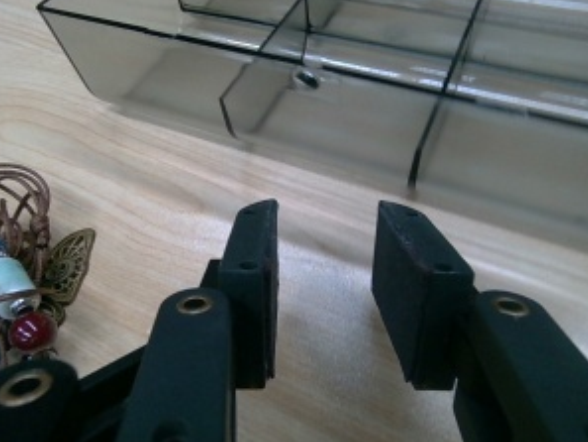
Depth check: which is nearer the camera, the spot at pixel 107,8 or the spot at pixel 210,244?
The spot at pixel 210,244.

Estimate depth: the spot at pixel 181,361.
0.056 m.

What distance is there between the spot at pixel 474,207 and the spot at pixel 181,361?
0.102 m.

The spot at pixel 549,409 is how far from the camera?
0.048 m.

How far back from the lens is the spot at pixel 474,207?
0.128 m.

